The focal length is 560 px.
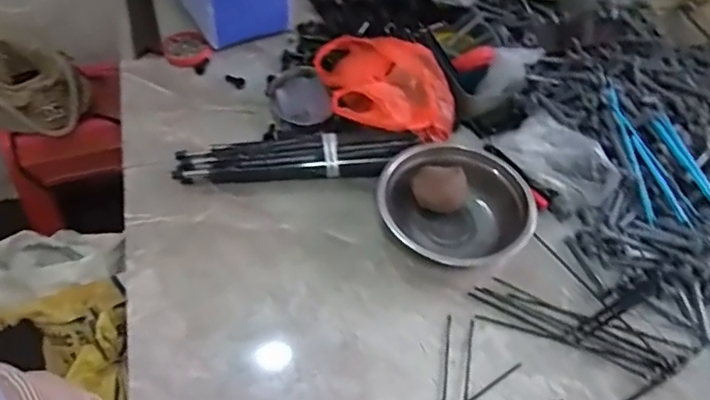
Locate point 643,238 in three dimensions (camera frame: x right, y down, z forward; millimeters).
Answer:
(393, 52, 768)

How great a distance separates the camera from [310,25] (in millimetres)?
1081

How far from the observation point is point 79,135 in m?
1.24

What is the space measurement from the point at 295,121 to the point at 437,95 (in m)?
0.23

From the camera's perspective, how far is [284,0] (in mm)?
993

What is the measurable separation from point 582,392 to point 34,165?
3.762 ft

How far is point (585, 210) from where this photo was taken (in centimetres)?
80.6

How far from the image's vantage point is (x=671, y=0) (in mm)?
1150

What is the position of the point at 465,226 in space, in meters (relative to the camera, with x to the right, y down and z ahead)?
(0.155, 0.038, 0.793)

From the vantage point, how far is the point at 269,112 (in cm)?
91.8

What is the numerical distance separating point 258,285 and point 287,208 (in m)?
0.13

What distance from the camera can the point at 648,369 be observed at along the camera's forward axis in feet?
2.19

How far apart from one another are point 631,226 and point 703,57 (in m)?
0.45

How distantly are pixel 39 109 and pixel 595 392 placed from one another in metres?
1.16

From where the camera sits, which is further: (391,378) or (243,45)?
(243,45)

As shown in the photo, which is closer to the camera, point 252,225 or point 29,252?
point 252,225

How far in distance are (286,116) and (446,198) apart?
30.1 centimetres

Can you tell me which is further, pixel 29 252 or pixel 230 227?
pixel 29 252

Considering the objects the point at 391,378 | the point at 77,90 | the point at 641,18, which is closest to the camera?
the point at 391,378

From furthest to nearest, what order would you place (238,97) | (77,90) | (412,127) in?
(77,90)
(238,97)
(412,127)

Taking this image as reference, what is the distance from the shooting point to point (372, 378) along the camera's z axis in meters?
0.66

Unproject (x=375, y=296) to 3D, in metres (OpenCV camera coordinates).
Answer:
(0.026, 0.122, 0.718)

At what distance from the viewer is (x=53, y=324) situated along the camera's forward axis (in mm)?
966
